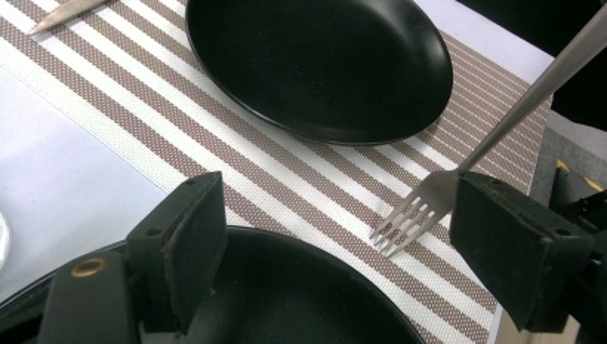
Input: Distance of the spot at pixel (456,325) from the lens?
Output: 7.4 inches
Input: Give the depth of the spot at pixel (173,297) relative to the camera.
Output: 2.6 inches
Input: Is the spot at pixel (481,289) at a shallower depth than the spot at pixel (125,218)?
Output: no
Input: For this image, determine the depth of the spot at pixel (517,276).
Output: 2.5 inches
